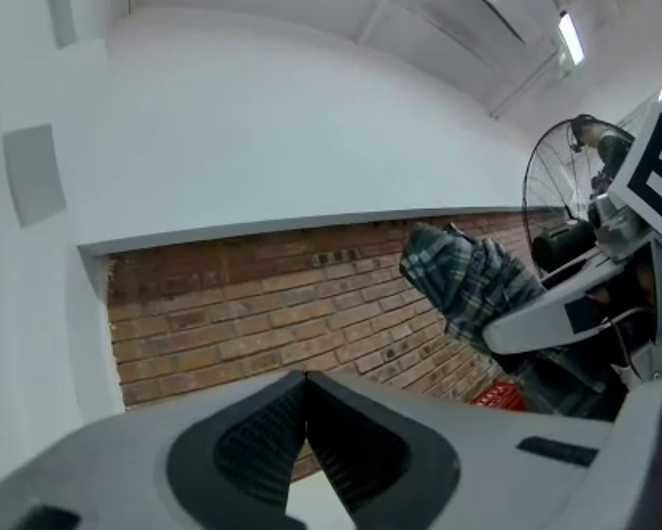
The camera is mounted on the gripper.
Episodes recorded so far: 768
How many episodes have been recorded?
So far, 768 episodes have been recorded.
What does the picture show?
A tilted wide-angle view past black gripper fingers shows a white wall with a brick section, a plaid sleeve, another pale device and a wire-caged fan.
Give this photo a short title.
Gripper view of a brick wall
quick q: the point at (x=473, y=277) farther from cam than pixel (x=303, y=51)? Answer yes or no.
No
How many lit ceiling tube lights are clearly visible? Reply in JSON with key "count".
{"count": 1}
